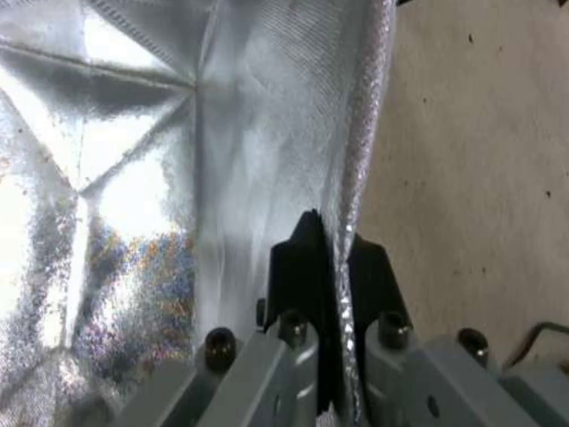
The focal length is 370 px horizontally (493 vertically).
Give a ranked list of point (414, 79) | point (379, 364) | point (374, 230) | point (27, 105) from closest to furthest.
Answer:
point (379, 364) → point (27, 105) → point (374, 230) → point (414, 79)

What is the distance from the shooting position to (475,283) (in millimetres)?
463

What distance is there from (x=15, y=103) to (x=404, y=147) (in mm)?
404

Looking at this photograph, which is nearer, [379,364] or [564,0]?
[379,364]

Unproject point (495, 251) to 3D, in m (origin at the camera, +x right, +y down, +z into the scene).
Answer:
(0.289, 0.039, 0.490)

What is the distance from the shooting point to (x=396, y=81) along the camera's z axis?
48.5 centimetres

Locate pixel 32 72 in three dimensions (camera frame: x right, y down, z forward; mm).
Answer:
(-207, -87, 301)

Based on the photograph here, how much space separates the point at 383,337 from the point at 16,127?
32.6cm

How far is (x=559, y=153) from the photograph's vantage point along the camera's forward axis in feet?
2.02

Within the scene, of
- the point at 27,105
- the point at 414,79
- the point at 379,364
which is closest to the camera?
the point at 379,364

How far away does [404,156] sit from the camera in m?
0.46

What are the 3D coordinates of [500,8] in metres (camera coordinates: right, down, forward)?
(0.378, -0.269, 0.629)

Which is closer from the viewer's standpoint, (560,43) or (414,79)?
(414,79)

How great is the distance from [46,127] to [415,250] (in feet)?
1.26

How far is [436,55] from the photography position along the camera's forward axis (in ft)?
1.73

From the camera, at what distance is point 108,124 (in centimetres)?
31.5

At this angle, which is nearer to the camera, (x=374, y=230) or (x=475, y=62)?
(x=374, y=230)

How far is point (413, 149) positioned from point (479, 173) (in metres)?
0.12

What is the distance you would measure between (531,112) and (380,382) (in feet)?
2.19

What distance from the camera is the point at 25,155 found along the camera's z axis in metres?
0.29

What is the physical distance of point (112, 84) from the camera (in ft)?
1.06

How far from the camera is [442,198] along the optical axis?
466 mm

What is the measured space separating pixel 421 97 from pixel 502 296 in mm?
229
